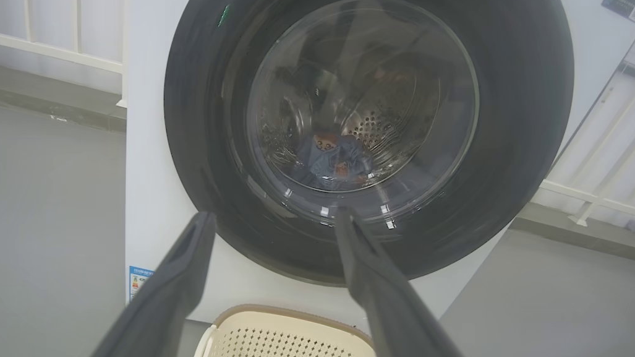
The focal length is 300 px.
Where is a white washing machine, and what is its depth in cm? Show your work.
Location: (370, 78)
Opposite edges: (127, 138), (568, 138)
Size in the image = 568 - 127 = 441 px
Actual size ≈ 53.9 cm
Distance = focal length · actual size / size in the image = 300 · 53.9 / 441 = 36.7 cm
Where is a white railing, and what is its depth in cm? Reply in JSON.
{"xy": [29, 41], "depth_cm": 98.2}
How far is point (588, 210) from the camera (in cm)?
126.8
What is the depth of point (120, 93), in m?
1.130
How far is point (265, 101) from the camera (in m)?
0.393
